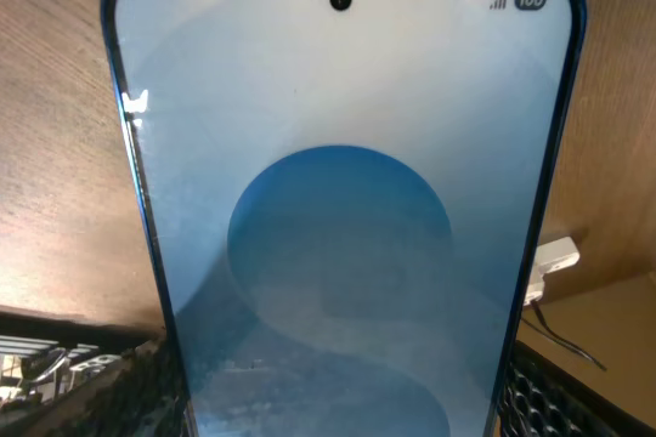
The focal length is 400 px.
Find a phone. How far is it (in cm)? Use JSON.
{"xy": [341, 123], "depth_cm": 7.1}
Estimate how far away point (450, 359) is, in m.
0.09
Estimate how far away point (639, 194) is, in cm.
44.1
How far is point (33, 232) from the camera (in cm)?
28.0
